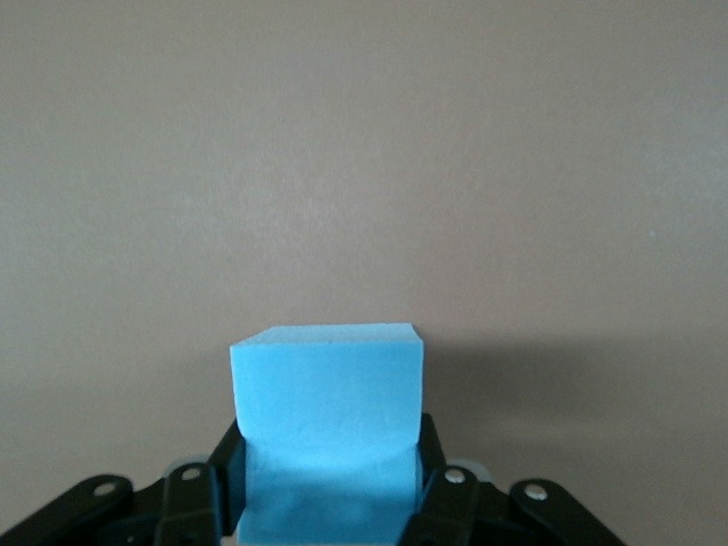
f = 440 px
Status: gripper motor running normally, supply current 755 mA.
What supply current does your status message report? The reported supply current is 755 mA.
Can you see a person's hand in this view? No, there's no hand in view.
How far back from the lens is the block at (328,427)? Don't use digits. Thirteen centimetres
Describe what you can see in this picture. A light blue, foam-like block is between the black fingers of my gripper, in front of a plain greyish-beige surface.
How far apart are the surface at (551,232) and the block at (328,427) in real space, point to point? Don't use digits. Thirteen centimetres
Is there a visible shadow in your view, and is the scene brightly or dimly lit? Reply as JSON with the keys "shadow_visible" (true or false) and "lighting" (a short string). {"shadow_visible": true, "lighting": "somewhat dim"}
